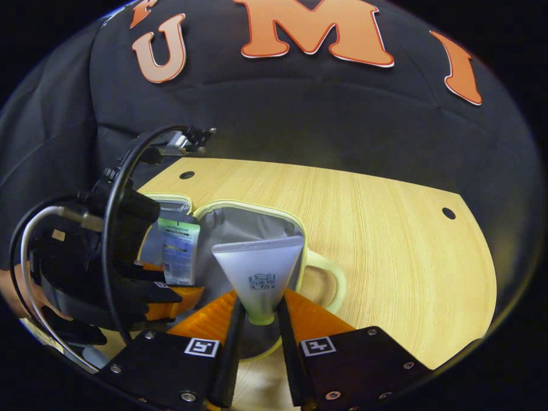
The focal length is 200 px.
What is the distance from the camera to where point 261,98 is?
446 millimetres

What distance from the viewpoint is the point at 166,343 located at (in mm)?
55

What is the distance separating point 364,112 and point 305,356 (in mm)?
535

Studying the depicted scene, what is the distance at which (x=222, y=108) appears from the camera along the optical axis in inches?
19.11

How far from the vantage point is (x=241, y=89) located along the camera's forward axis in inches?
16.94

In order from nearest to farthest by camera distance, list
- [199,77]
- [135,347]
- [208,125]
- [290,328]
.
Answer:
[135,347] → [290,328] → [199,77] → [208,125]

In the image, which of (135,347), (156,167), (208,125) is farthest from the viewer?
(156,167)

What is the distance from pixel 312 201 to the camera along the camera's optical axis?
45.2cm

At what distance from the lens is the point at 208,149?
0.61 m

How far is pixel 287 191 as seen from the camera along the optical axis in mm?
481

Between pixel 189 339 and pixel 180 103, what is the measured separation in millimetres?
650

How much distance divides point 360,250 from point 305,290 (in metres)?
0.14

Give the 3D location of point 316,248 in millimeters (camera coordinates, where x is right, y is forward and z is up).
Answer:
(78, 343, -85)

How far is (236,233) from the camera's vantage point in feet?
1.14

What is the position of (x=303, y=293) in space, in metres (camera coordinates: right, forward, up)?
(0.047, 0.266, -0.148)

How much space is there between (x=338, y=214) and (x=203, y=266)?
0.30 meters

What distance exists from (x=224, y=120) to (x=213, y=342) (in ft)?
1.92

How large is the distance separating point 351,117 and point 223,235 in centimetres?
44.1

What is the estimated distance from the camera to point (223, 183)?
1.707ft

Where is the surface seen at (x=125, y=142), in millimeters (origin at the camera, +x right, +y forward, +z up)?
(-578, 583, 306)

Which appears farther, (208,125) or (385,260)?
(208,125)

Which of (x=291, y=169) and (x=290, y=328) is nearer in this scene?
(x=290, y=328)

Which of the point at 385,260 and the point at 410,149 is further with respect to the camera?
the point at 410,149
